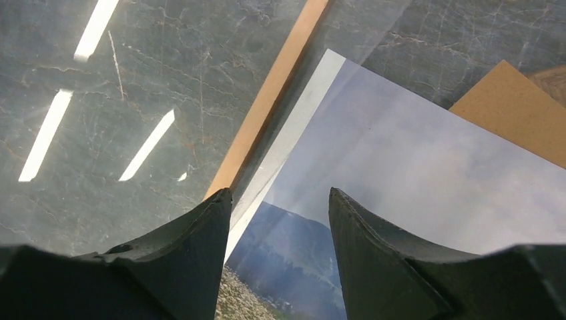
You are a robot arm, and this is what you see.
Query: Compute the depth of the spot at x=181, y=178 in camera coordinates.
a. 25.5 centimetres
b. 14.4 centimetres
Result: a.
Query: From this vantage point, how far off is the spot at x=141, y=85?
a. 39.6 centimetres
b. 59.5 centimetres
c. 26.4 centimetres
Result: c.
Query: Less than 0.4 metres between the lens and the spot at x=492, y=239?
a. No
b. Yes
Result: b.
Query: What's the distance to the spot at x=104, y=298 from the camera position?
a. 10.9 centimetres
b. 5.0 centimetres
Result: b.
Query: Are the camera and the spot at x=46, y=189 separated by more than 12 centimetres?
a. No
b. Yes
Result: b.
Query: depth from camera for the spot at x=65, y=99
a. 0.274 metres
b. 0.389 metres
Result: a.
